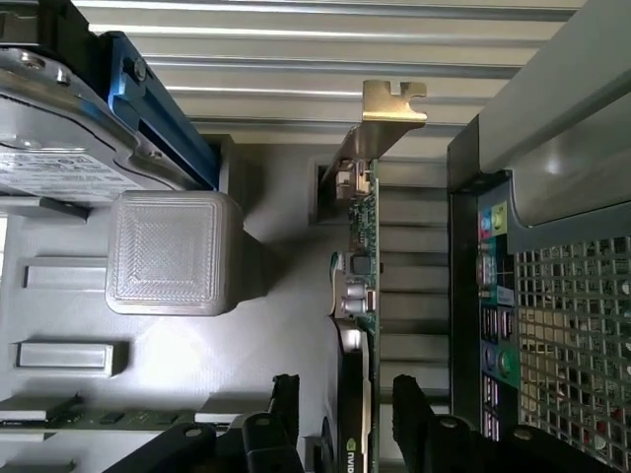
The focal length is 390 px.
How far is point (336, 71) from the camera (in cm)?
24.5
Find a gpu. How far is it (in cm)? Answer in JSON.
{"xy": [362, 246], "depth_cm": 16.4}
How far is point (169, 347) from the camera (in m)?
0.222
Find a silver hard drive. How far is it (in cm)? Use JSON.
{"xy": [58, 148], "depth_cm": 12.6}
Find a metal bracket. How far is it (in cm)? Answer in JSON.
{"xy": [390, 104], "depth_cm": 11.0}
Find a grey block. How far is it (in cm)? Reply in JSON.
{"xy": [173, 252], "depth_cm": 8.5}
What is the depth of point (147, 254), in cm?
8.5
